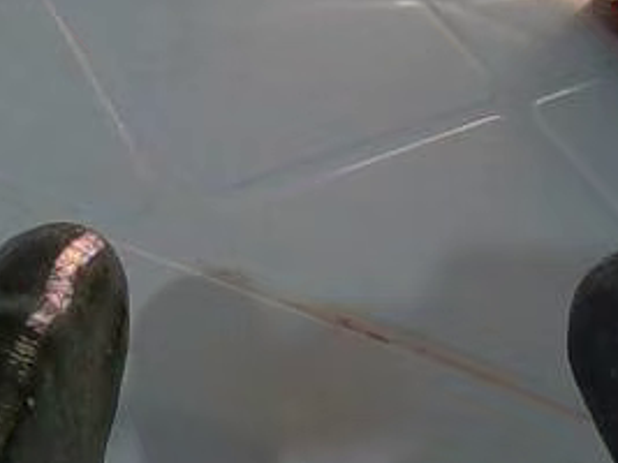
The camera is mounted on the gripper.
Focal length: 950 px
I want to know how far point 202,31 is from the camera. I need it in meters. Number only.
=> 0.21
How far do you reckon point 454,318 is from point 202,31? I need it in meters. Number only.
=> 0.09
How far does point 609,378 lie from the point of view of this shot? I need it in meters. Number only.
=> 0.10
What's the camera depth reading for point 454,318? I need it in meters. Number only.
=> 0.18
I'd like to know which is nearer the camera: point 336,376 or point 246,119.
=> point 336,376
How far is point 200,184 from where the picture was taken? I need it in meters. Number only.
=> 0.18
